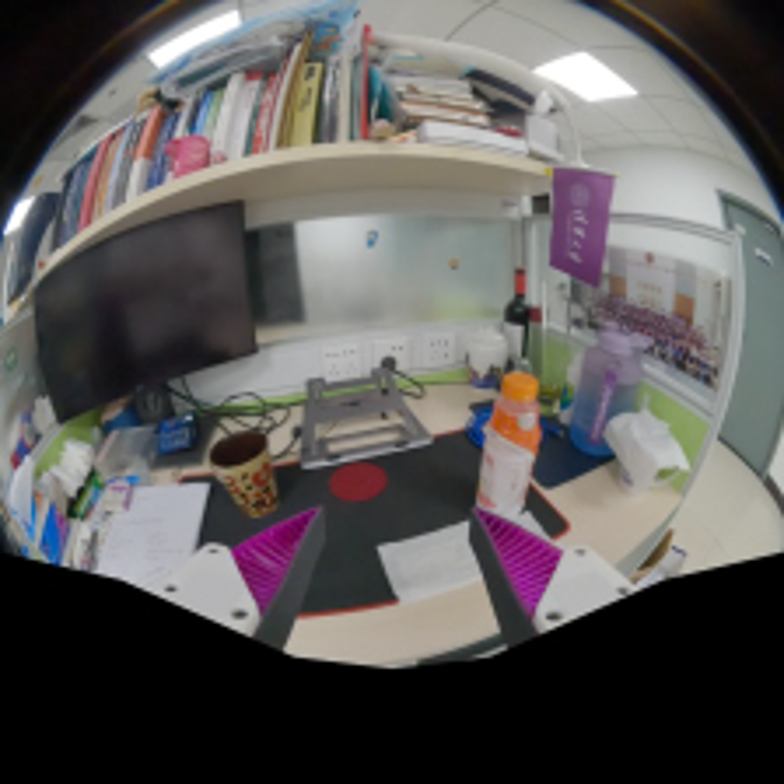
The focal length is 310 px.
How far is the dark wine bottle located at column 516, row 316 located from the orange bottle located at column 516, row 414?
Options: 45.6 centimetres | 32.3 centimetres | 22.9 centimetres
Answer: 45.6 centimetres
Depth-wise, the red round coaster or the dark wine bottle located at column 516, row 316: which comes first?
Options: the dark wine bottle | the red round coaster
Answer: the red round coaster
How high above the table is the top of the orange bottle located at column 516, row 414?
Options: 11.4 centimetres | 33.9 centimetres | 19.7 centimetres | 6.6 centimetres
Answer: 19.7 centimetres
